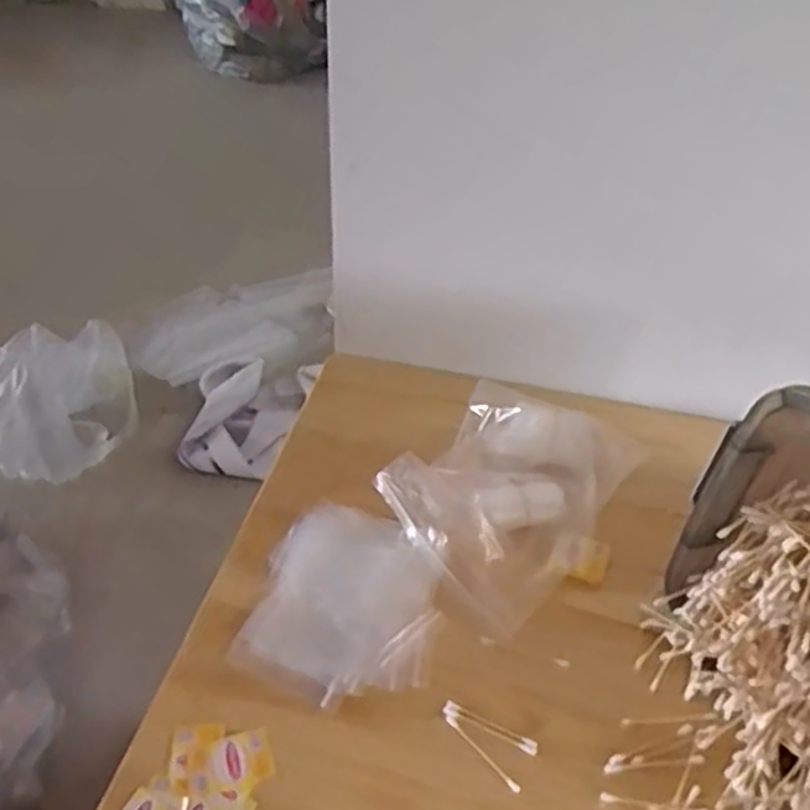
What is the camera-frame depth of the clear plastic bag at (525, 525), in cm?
77.3
